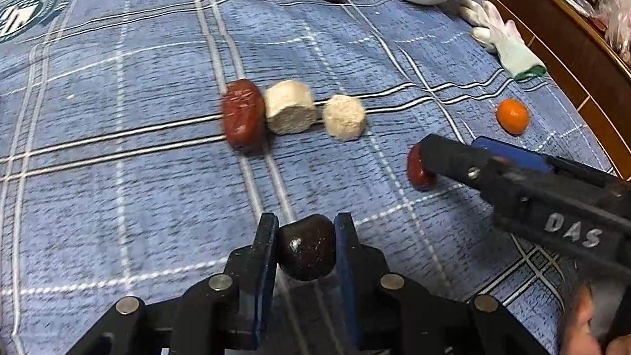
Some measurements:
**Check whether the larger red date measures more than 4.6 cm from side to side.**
no

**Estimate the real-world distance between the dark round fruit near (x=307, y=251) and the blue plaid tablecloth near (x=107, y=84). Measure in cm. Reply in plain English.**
17.6 cm or so.

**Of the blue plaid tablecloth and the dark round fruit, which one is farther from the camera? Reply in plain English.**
It's the blue plaid tablecloth.

